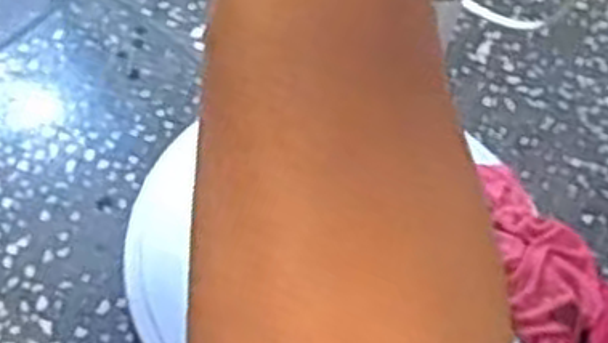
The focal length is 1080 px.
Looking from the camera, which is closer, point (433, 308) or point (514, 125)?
point (433, 308)

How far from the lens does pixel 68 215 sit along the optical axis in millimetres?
884

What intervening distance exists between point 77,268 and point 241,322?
64.7cm

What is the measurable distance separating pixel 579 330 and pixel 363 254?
2.177 ft

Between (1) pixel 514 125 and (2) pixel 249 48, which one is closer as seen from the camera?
(2) pixel 249 48

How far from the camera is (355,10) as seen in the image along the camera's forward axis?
0.238m

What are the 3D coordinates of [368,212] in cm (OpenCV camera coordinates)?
(1.4, 0.9, 24.3)

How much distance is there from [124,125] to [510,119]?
351mm

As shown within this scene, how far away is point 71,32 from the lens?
98.0 cm

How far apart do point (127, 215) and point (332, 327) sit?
675mm

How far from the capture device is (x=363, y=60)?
24.1cm

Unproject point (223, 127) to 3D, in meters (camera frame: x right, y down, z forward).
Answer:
(-0.018, -0.010, 0.240)

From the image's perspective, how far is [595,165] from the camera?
98.3cm

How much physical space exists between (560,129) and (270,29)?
0.803 m

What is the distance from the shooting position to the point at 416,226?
24.9 centimetres

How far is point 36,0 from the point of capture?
39.21 inches

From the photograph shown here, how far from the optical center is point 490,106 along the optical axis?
1.005 m

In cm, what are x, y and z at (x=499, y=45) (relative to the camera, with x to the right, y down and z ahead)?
(18.4, -11.9, 103.6)

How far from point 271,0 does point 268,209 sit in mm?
45

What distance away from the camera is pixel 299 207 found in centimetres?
23.7

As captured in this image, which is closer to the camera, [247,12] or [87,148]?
[247,12]
